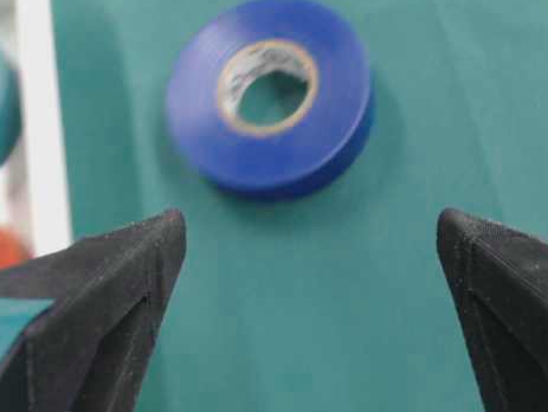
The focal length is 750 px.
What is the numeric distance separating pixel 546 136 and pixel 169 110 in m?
0.13

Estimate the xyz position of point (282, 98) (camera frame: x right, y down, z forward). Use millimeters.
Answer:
(3, -41, 291)

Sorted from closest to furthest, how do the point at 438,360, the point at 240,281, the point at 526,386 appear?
the point at 526,386 < the point at 438,360 < the point at 240,281

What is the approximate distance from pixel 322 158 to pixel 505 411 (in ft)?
0.46

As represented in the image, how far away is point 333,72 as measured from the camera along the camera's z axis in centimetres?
26.7

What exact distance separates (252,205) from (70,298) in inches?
7.24

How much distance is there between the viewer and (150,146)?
29.5cm

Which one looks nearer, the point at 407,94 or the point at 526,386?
the point at 526,386

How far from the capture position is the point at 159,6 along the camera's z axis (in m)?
0.32

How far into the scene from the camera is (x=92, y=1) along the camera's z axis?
32.5 centimetres

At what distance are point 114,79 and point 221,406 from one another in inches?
5.43

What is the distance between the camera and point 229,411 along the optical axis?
254mm

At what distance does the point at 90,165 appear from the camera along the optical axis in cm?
29.7

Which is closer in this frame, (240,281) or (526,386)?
(526,386)

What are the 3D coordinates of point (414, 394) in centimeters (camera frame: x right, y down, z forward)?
(4.5, 6.0, 24.4)

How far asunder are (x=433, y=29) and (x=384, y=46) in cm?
2.0

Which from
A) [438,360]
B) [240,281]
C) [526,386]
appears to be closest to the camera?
[526,386]

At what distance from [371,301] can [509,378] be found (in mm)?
132

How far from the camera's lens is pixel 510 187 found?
0.26 meters

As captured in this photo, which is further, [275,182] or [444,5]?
[444,5]

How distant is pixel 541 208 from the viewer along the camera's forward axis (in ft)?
0.84

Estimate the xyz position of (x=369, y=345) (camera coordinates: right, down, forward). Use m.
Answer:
(0.032, 0.046, 0.252)

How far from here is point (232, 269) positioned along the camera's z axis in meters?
0.27
